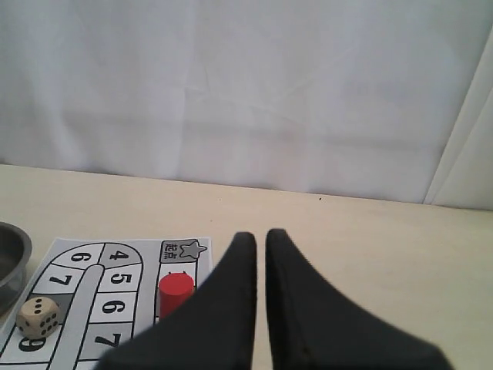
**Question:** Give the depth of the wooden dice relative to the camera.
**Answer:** 36.0 cm from the camera.

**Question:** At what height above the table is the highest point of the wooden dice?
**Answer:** Its top is 2.9 cm up.

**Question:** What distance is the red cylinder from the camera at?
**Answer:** Close to 36.7 cm.

